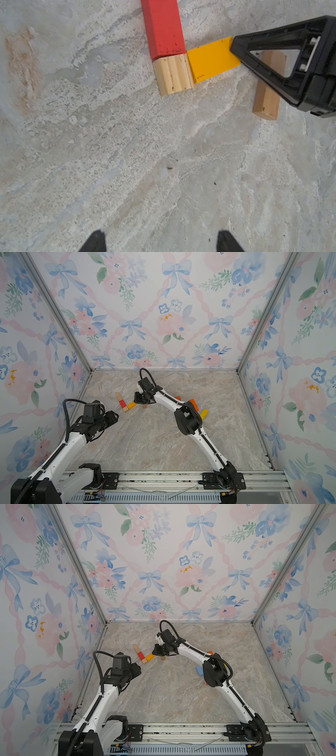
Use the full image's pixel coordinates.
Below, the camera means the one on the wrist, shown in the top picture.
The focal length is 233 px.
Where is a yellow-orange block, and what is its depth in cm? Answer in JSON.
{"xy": [213, 59], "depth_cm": 22.2}
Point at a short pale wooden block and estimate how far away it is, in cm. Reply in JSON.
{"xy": [172, 74], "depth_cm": 20.1}
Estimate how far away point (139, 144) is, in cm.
19.6
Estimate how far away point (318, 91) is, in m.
0.175
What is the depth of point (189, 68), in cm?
21.0
